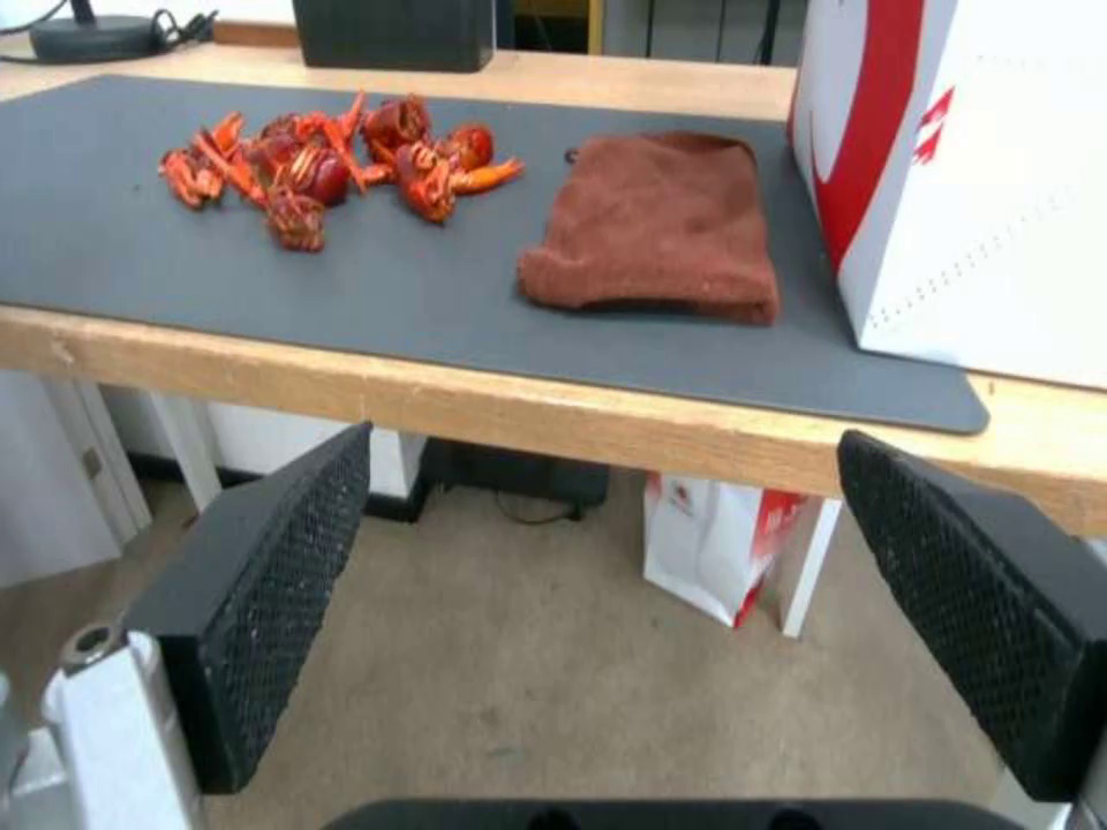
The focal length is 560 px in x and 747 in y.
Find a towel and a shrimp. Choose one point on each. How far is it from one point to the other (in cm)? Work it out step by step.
Towel: pixel (659, 231), depth ≈ 30.6 cm
Shrimp: pixel (323, 163), depth ≈ 37.4 cm
Gap across the image ≈ 21.8 cm
Depth gap = 37.4 - 30.6 = 6.8 cm
Straight-line distance = √(gap across the image² + depth gap²) = √(21.8² + 6.8²) = 22.8 cm
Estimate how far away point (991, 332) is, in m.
0.25
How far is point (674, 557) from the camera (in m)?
1.16
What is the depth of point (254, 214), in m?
0.37
